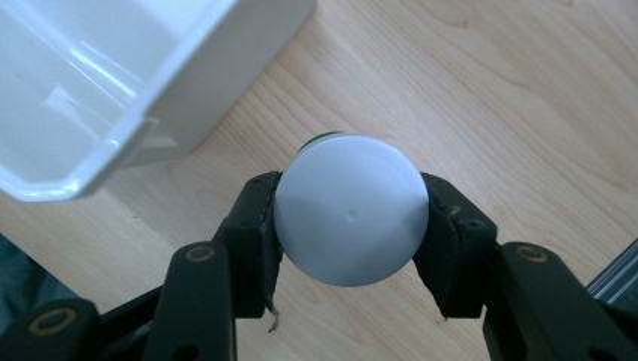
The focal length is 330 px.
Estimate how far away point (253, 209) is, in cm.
7.9
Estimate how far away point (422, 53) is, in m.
0.24
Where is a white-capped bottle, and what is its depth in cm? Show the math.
Location: (351, 218)
Opposite edges: (274, 209), (428, 209)
Span in pixels = 428 - 274 = 154 px
Real span ≈ 4.0 cm
Distance from the camera = focal length * real span / span in pixels = 330 * 4.0 / 154 = 8.6 cm
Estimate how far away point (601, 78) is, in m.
0.24
